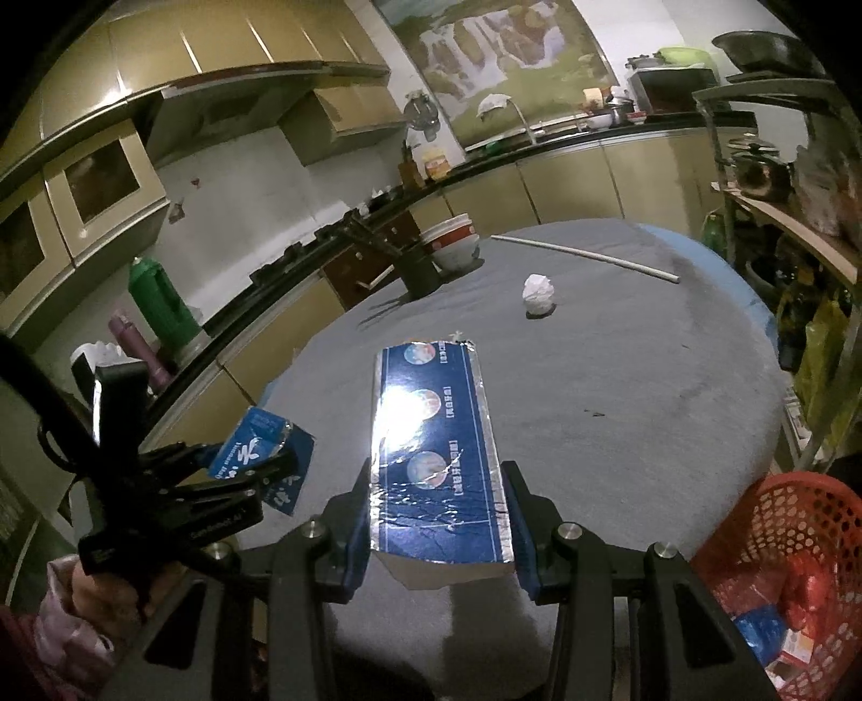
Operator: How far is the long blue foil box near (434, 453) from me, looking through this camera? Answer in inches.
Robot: 4.4
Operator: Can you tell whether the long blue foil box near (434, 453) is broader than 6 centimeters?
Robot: No.
